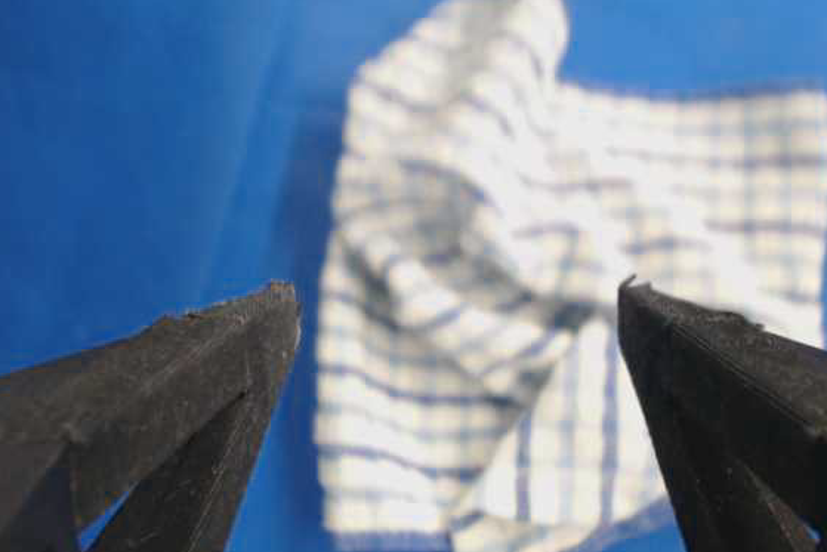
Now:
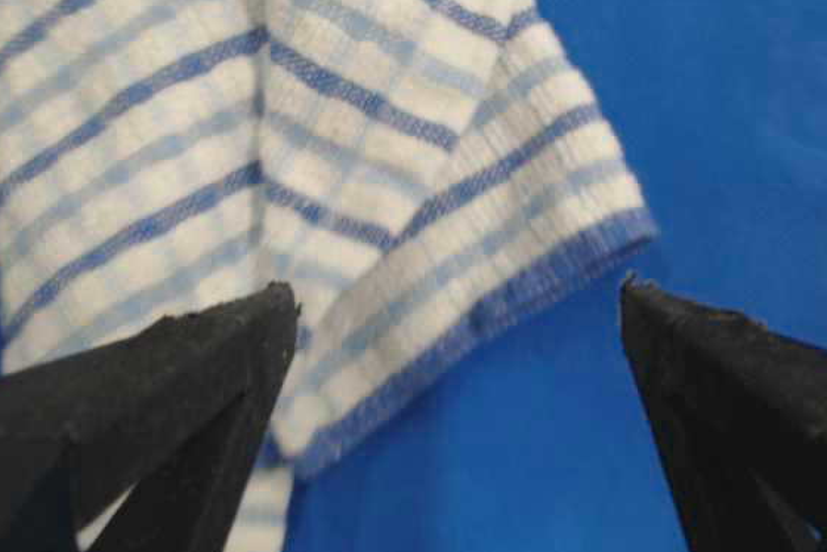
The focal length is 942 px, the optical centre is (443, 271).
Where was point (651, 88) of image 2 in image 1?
hidden
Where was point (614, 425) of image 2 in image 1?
out of view
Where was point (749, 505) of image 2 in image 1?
on the gripper
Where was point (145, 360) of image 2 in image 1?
on the gripper
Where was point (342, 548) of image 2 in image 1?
out of view
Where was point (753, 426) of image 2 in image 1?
on the gripper
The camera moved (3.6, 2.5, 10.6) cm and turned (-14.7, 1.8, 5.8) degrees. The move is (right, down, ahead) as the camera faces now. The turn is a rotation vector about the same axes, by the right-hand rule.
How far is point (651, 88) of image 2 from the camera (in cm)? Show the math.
In image 1: hidden, so can't triangulate
Depth ≈ 21.4 cm
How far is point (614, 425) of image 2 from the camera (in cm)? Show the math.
In image 1: out of view, so can't triangulate
Depth ≈ 20.1 cm
